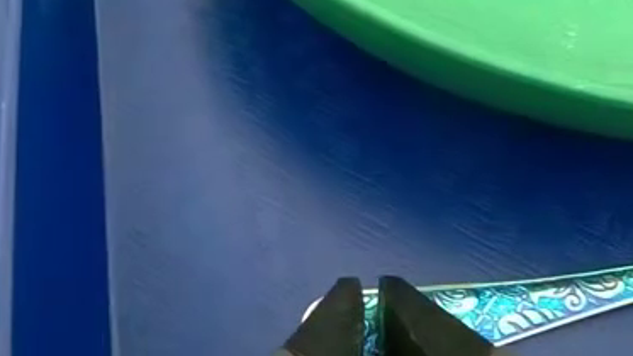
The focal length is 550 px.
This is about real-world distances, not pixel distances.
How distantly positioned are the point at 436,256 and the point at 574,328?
0.028 m

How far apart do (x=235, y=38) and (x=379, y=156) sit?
44 millimetres

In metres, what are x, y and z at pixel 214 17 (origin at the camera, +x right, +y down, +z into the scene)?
(-0.024, -0.038, 0.131)

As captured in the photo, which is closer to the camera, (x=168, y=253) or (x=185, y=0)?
(x=168, y=253)

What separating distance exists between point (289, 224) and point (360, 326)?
0.099ft

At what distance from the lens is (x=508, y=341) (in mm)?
99

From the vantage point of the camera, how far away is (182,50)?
126mm

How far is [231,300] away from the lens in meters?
0.101

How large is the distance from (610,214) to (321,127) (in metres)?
0.062

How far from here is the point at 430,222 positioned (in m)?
0.110

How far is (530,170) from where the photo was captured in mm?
117

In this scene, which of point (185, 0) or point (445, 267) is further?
point (185, 0)

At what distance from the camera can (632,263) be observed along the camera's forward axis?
0.107 metres

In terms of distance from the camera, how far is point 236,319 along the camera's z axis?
0.099m

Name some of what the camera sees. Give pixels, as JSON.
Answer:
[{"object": "plate", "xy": [565, 0]}]

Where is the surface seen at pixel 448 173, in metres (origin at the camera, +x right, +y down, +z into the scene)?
(0.028, -0.001, 0.116)

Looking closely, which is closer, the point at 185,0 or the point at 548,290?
the point at 548,290

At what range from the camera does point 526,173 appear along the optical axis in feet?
0.382
